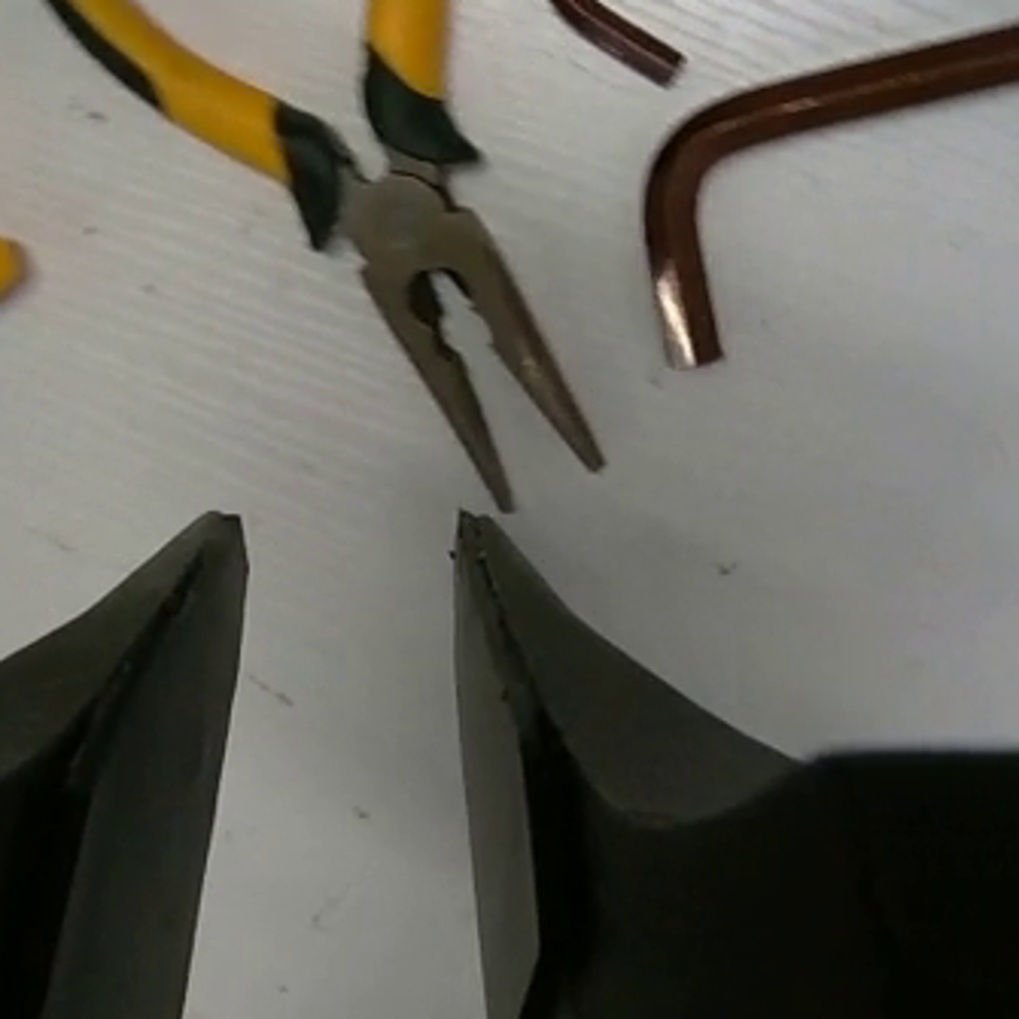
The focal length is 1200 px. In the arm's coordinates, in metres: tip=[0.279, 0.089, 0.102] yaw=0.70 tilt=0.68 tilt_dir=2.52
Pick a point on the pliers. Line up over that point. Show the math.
Pliers: pixel (412, 232)
Where the gripper would land: (451, 397)
Gap right in the image ≈ -0.007 m
Gap up in the image ≈ 0.032 m
Image right, in the arm's axes = (cos(yaw), sin(yaw)) = (cos(0.70), sin(0.70)) = (0.765, 0.644)
Image up, in the arm's axes = (-sin(yaw), cos(yaw)) = (-0.644, 0.765)
Move = gap right × image right + gap up × image up = -0.007 × (0.765, 0.644) + 0.032 × (-0.644, 0.765) = (-0.026, 0.020) m
Target = tip + move = (0.279, 0.089) + (-0.026, 0.020) = (0.253, 0.109) m
Distance to move = √((-0.026)² + 0.020²) = 0.033 m
Lined up to begin with (within 0.02 m)? 0.033 ≥ 0.02, so no
